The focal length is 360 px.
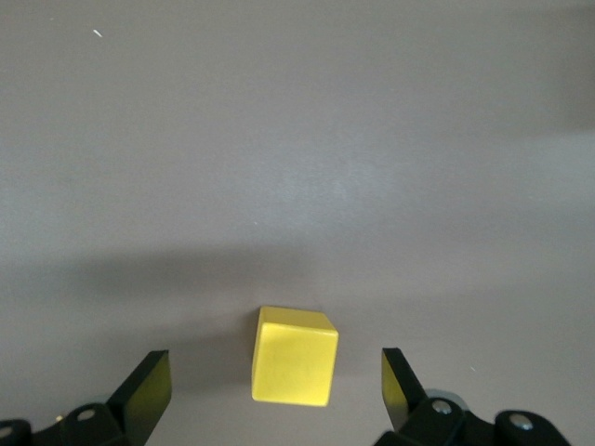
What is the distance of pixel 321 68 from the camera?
0.265 metres

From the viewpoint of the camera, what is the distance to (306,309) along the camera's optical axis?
0.877 ft

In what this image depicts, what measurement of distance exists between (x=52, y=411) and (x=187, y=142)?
0.688 feet

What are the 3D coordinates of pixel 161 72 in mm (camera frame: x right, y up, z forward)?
(-98, 107, 253)

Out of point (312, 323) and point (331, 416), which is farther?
point (331, 416)

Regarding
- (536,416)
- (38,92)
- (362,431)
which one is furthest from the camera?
(362,431)

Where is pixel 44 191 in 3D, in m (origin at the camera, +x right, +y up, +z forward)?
(-0.176, 0.022, 0.246)

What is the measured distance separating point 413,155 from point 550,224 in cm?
12.8

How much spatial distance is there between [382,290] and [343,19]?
206 mm

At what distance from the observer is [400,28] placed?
27.1cm

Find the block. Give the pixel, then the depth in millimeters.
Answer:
(295, 358), 221 millimeters

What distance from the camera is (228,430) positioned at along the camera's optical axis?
0.262 meters

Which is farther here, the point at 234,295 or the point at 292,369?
the point at 234,295

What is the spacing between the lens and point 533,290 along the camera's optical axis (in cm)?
28.7

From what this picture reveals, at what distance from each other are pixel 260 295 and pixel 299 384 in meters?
0.069

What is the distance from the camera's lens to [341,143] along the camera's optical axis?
0.879 ft

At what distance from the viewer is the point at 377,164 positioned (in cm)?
27.1

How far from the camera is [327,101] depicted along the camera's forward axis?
0.266 metres
